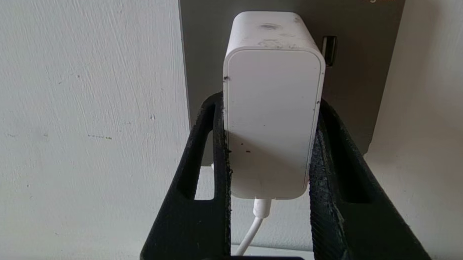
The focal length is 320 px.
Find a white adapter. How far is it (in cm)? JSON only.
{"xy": [273, 103], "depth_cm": 10.1}
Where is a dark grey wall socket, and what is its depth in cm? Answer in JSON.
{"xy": [366, 58], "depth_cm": 13.6}
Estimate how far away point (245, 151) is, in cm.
11.0
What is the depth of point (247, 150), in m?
0.110
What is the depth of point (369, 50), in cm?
13.4
